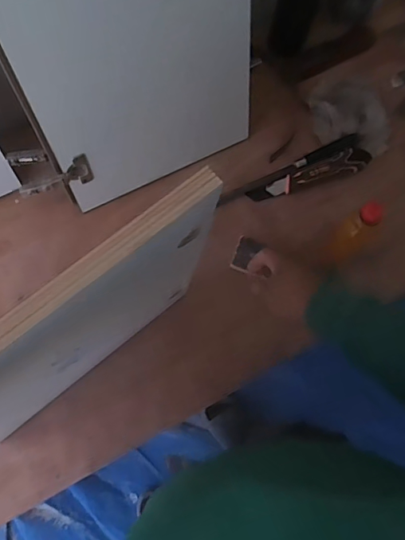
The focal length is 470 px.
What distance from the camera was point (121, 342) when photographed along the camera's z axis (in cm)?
78.2

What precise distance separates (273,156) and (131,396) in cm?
51.1

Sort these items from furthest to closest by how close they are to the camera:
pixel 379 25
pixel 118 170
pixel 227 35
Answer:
1. pixel 379 25
2. pixel 118 170
3. pixel 227 35

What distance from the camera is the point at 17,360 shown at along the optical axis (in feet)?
2.369

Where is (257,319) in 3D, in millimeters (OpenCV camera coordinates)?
(93, 86, 809)

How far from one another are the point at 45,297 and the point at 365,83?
2.874 feet

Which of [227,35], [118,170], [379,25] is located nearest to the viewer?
[227,35]

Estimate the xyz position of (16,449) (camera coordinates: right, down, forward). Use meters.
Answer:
(-0.292, 0.282, 0.714)

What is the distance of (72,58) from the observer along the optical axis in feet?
2.060

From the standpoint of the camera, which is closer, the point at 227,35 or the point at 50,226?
the point at 227,35

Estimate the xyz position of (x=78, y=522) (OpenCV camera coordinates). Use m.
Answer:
(-0.347, 0.707, 1.283)

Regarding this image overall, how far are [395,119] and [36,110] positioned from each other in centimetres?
69.5

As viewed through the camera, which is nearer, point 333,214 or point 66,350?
point 66,350

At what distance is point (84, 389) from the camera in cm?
76.6

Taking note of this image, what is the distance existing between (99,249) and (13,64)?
1.250ft

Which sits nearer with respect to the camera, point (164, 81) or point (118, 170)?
point (164, 81)

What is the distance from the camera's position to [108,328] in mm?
771

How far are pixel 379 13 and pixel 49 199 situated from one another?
859mm

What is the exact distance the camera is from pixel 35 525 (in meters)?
1.267

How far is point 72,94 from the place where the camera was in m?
0.664

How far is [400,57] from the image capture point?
3.230 feet

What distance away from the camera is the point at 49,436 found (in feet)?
2.402

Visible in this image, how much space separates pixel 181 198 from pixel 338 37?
0.799 meters
